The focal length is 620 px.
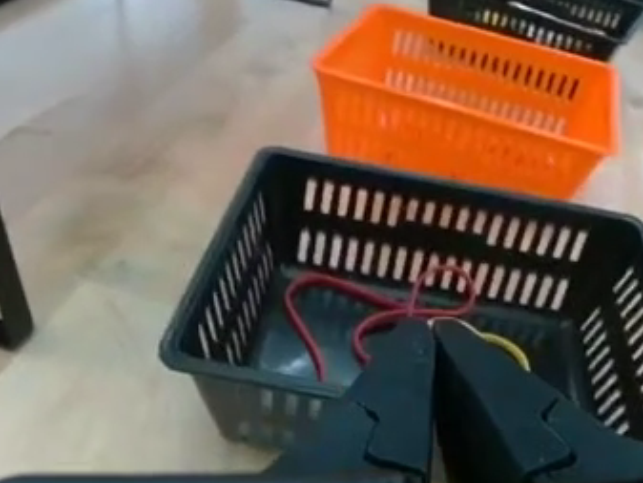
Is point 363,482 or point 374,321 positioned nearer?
point 363,482

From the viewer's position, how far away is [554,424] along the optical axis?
0.215 ft

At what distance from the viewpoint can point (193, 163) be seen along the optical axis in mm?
333

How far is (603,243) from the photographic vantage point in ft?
0.784

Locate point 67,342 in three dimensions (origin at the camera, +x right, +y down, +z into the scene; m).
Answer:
(-0.093, 0.037, 0.237)

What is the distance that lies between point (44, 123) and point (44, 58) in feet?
0.266

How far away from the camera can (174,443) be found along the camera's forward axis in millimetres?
209

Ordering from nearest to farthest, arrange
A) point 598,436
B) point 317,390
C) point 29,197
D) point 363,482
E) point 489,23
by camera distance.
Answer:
point 363,482, point 598,436, point 317,390, point 29,197, point 489,23

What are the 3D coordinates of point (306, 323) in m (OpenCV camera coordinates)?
(-0.006, 0.033, 0.249)

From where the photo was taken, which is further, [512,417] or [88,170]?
[88,170]

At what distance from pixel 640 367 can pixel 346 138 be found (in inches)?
7.16

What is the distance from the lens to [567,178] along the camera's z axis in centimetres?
28.8

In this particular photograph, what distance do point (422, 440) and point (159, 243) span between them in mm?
235

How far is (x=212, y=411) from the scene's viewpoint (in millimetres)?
190

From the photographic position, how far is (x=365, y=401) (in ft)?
0.239

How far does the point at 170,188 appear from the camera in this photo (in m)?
0.315

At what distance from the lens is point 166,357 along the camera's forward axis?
0.541 ft

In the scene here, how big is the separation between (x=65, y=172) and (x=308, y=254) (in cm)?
13.7

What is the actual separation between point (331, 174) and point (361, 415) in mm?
182

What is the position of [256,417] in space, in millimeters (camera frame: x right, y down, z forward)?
(-19, 51, 184)

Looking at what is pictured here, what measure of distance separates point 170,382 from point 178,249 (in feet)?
0.240

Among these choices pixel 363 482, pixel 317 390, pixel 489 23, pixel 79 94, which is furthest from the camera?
pixel 489 23

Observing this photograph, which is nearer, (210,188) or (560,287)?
(560,287)
